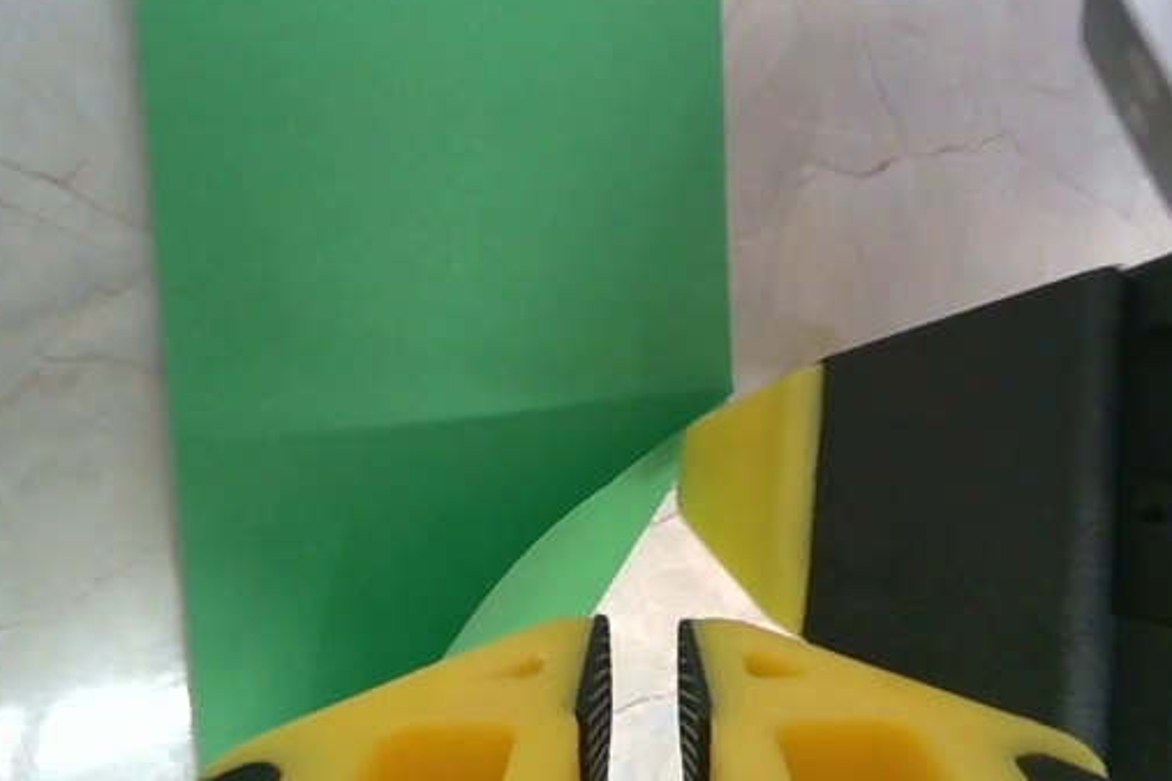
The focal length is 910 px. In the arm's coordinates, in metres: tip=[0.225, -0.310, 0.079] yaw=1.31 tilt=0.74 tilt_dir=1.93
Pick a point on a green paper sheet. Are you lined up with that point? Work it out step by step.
Green paper sheet: pixel (431, 5)
Where the gripper would land if lowered straight down: (410, 532)
Error right in the image ≈ 0.004 m
Error up in the image ≈ 0.082 m
Image right, in the arm's axes = (cos(yaw), sin(yaw)) = (cos(1.31), sin(1.31)) = (0.258, 0.966)
Image up, in the arm's axes = (-sin(yaw), cos(yaw)) = (-0.966, 0.258)
Move = error right · image right + error up · image up = 0.004 · (0.258, 0.966) + 0.082 · (-0.966, 0.258) = (-0.078, 0.025) m
New position = tip + move = (0.225, -0.310) + (-0.078, 0.025) = (0.147, -0.285) m
Length of the move = √((-0.078)² + 0.025²) = 0.082 m
Lined up (within 0.02 m)? 0.082 ≥ 0.02, so no
